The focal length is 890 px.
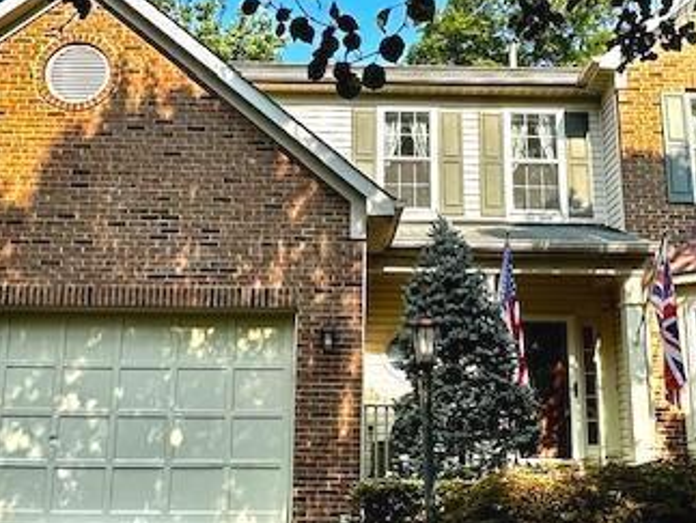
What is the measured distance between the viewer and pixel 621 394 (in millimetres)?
13177

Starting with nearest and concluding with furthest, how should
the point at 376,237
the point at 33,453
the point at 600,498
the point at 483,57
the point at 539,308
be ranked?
the point at 600,498, the point at 33,453, the point at 376,237, the point at 539,308, the point at 483,57

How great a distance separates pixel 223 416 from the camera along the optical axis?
9.93 metres

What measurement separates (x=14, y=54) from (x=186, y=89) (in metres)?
2.13

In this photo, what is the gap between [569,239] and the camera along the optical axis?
12.8 m

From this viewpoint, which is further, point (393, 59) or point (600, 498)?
point (600, 498)

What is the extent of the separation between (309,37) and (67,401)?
742 centimetres

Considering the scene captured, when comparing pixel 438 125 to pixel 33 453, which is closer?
pixel 33 453

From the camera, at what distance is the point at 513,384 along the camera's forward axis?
442 inches

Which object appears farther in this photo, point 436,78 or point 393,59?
point 436,78

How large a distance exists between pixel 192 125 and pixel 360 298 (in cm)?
285

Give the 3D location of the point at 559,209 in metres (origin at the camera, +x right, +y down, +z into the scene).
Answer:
(3.39, -0.83, 14.20)

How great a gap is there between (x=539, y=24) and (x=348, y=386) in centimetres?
535

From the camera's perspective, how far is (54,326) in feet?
33.4

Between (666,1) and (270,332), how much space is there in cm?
596

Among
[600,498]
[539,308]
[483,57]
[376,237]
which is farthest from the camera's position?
[483,57]

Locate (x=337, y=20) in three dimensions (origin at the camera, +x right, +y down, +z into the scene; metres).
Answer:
(-0.04, -0.99, 3.64)

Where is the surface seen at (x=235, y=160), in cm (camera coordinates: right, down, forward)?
(-131, -119, 1043)

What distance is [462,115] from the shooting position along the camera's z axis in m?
14.7

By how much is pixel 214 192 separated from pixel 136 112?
1369 millimetres

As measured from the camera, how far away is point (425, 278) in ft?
38.1

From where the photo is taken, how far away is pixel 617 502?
224 inches

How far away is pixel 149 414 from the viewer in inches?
391
